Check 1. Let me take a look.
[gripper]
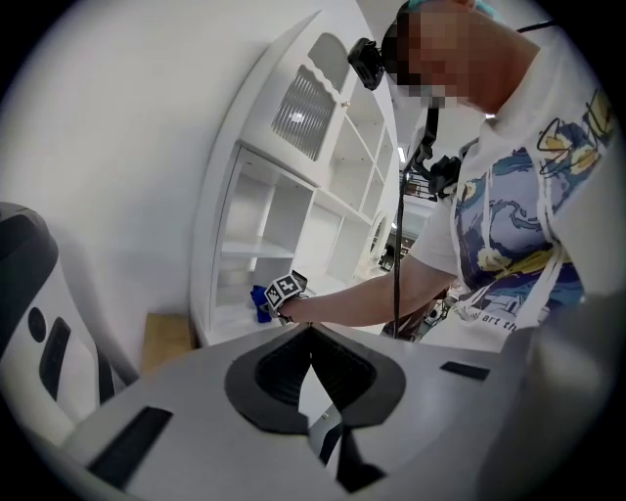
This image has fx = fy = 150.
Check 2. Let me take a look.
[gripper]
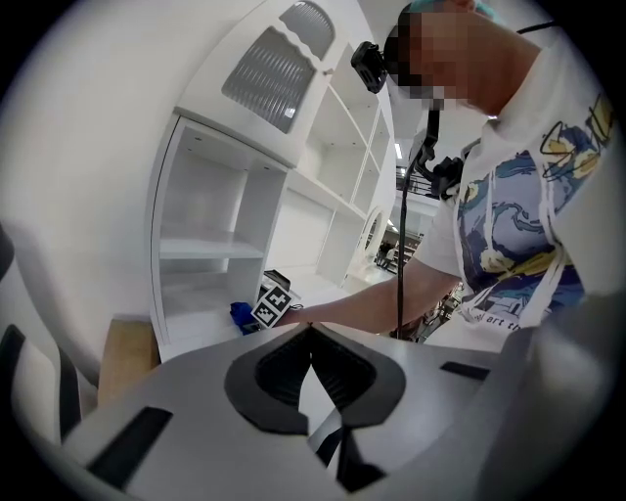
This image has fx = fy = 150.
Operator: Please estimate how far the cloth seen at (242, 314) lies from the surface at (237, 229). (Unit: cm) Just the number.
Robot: 29.5
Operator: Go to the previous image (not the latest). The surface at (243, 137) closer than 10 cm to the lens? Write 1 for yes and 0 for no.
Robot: 0
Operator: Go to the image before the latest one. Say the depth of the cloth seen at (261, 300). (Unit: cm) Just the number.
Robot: 49.7
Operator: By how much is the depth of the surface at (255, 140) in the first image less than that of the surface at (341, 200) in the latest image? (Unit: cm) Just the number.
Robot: 31.2
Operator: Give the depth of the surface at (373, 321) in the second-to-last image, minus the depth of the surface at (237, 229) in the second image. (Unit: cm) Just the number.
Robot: -20.4
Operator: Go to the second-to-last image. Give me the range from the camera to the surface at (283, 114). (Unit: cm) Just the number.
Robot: 28.0
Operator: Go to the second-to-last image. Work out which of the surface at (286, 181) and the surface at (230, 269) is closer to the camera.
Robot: surface at (286, 181)
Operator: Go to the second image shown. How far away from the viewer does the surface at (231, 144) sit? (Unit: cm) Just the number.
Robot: 23.0
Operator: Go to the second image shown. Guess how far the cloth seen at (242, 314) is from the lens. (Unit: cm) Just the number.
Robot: 39.1
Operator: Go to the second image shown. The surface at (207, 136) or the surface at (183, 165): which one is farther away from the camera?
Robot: surface at (183, 165)
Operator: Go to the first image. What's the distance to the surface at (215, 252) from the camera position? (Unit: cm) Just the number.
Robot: 31.4
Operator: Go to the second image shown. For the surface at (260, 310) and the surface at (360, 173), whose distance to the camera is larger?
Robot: surface at (360, 173)
